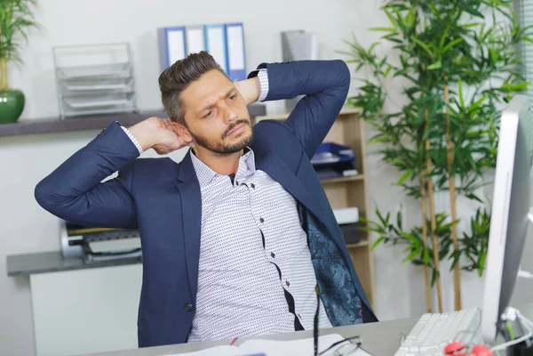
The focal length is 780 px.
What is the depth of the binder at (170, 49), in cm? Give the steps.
Edges: (160, 28), (163, 70)
Actual size ~ 19.1 cm
Size in pixels = sqrt((163 - 160)**2 + (70 - 28)**2) = 42 px
Distance = focal length * actual size / size in pixels = 780 * 19.1 / 42 = 354.7 cm
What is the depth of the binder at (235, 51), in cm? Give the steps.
Edges: (234, 22), (237, 80)
Actual size ~ 26.0 cm
Size in pixels = sqrt((237 - 234)**2 + (80 - 22)**2) = 58 px
Distance = focal length * actual size / size in pixels = 780 * 26.0 / 58 = 349.7 cm
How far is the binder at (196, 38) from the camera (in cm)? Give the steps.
Edges: (194, 25), (196, 52)
Actual size ~ 12.0 cm
Size in pixels = sqrt((196 - 194)**2 + (52 - 25)**2) = 27 px
Distance = focal length * actual size / size in pixels = 780 * 12.0 / 27 = 346.7 cm
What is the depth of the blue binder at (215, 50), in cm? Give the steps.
Edges: (223, 24), (225, 72)
Actual size ~ 21.3 cm
Size in pixels = sqrt((225 - 223)**2 + (72 - 24)**2) = 48 px
Distance = focal length * actual size / size in pixels = 780 * 21.3 / 48 = 346.1 cm
